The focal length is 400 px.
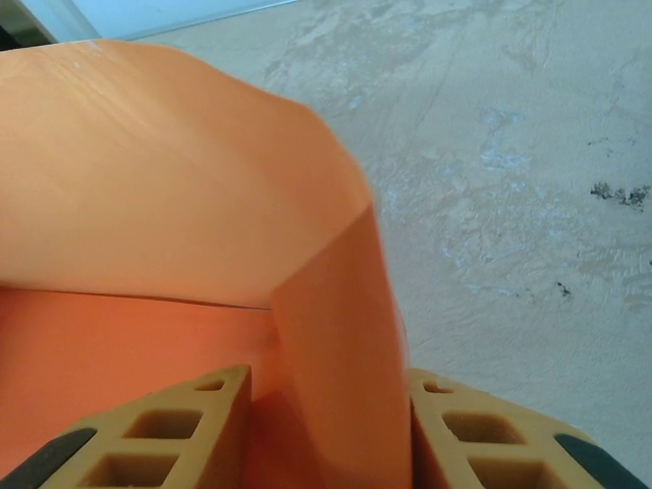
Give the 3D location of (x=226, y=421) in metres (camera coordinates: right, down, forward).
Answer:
(-0.016, 0.030, 0.067)

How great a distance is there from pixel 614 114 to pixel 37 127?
0.323 m

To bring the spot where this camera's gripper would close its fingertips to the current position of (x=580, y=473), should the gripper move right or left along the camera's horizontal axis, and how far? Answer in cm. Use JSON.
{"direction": "right", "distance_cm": 3.4}

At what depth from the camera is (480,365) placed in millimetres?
221

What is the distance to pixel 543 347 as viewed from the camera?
217mm

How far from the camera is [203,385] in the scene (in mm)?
80

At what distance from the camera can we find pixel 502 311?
23.1cm

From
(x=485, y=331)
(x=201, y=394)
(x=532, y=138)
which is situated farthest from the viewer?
(x=532, y=138)

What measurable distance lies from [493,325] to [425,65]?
0.219 m

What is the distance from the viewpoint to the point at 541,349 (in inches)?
8.54

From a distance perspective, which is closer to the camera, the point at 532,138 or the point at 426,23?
the point at 532,138

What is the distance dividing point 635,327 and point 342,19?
0.343 metres

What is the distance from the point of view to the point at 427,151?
0.958ft

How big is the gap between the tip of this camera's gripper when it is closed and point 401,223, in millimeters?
190

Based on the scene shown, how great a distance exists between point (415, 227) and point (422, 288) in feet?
0.141

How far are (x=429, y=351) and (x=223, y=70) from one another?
322 millimetres

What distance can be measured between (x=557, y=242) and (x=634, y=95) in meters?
0.128

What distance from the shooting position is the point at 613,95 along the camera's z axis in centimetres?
27.6

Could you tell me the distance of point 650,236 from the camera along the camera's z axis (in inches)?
9.02

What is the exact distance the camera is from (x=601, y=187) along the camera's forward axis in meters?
0.249

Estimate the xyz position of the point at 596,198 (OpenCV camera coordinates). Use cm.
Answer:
(16.9, -2.7, 24.7)

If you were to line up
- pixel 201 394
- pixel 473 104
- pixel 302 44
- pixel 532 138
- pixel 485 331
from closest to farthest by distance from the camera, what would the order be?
1. pixel 201 394
2. pixel 485 331
3. pixel 532 138
4. pixel 473 104
5. pixel 302 44

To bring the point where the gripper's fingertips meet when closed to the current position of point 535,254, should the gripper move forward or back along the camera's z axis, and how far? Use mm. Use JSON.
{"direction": "forward", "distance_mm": 147}

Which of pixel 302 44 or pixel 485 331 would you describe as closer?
pixel 485 331

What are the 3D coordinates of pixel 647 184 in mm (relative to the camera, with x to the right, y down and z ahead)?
(198, -35, 243)

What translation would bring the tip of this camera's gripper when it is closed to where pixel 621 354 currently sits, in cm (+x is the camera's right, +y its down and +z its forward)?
(15.5, 2.4, 11.3)

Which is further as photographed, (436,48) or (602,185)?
(436,48)
